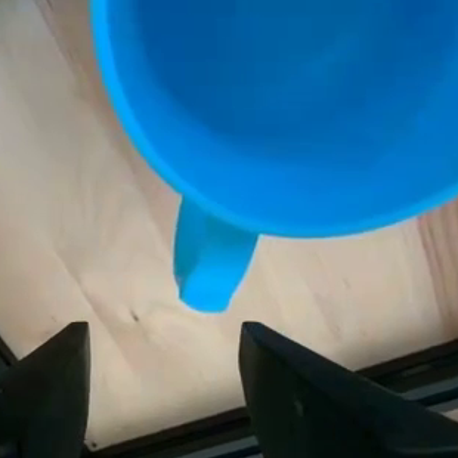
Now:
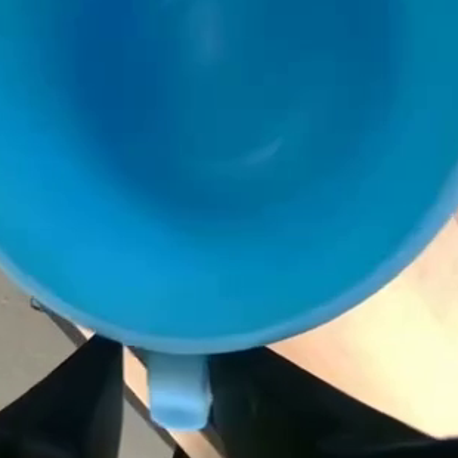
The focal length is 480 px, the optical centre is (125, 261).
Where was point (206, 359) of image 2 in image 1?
on the gripper
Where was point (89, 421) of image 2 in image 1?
on the gripper
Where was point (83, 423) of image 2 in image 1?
on the gripper
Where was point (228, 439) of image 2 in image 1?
on the gripper
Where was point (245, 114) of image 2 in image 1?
out of view
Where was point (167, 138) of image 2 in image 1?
out of view
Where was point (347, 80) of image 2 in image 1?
out of view
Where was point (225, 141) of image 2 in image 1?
out of view
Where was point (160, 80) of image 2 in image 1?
out of view
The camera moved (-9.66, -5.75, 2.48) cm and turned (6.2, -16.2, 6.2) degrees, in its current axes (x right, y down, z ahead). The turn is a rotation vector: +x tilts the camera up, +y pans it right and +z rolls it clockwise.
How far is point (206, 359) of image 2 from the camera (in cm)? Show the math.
Match in image 1: it moves with the camera, so can't triangulate
Depth ≈ 9.4 cm
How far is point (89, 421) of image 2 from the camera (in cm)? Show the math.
Match in image 1: it moves with the camera, so can't triangulate
Depth ≈ 6.3 cm
